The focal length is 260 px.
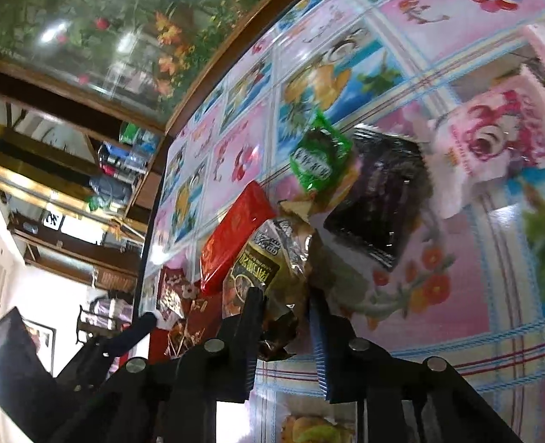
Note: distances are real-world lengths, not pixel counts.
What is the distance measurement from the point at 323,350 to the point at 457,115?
10.7 cm

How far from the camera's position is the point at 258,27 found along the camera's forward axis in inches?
36.06

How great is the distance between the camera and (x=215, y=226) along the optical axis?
0.898 ft

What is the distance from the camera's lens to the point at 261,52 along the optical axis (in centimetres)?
38.6

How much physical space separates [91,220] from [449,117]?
265.3 centimetres

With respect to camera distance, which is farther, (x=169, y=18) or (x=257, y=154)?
(x=169, y=18)

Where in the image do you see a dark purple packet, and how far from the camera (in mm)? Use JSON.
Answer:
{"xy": [383, 200], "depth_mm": 113}

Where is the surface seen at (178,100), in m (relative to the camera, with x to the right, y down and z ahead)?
(-0.529, -0.676, 1.285)

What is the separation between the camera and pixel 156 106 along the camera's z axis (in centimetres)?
132.1

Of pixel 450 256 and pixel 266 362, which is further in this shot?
pixel 266 362

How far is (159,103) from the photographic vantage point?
1.302m

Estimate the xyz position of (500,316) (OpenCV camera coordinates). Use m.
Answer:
(0.083, 0.034, 0.063)

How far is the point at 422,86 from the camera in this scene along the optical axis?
12.2cm

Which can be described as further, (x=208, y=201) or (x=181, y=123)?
(x=181, y=123)

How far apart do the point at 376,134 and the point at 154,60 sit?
4.594 ft

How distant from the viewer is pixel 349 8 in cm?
21.9

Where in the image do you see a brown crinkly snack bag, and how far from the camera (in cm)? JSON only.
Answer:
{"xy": [264, 272], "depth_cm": 12.8}

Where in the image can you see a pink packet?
[506, 136]

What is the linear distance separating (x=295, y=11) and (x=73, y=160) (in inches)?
92.68

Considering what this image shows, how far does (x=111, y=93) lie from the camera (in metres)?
1.197

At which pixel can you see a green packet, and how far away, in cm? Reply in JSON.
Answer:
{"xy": [319, 157], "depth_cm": 15.2}
